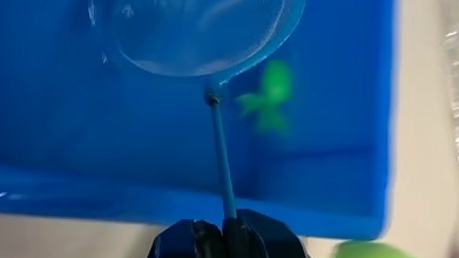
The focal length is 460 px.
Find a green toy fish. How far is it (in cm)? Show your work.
Pixel: (267, 103)
Endpoints: (243, 94), (290, 98)
Apparent span = √((290 - 243)² + (98 - 94)²) = 47 px
Actual span ≈ 2.4 cm
Distance = focal length · actual span / apparent span = 460 · 2.4 / 47 = 23.5 cm
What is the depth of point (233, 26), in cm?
17.5
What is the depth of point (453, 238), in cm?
46.8
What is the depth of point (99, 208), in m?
0.117
